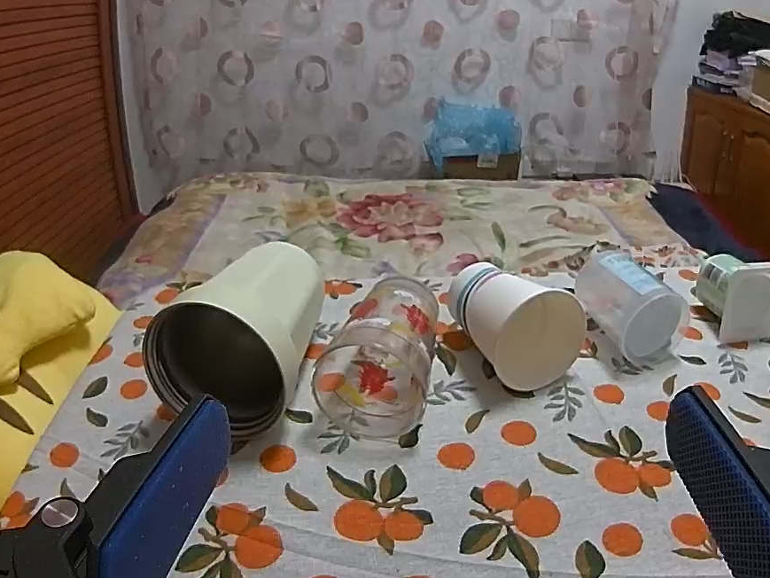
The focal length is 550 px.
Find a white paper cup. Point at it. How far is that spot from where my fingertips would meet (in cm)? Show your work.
Where the fingertips would meet: pixel (448, 384), depth ~ 13.1 cm
White paper cup: pixel (526, 329), depth ~ 32.7 cm
Ahead = object depth - fingertip depth = 32.7 - 13.1 = 19.6 cm
Right of the fingertips ~ 4.7 cm
Down from the fingertips ~ 1.8 cm
Straight-line distance = sqrt(ahead**2 + right**2 + down**2) = sqrt(19.6**2 + 4.7**2 + 1.8**2) = 20.2 cm
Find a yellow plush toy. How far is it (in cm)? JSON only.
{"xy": [24, 301], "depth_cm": 46.1}
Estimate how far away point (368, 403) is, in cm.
32.4
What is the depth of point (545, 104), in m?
2.21
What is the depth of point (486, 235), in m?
1.24
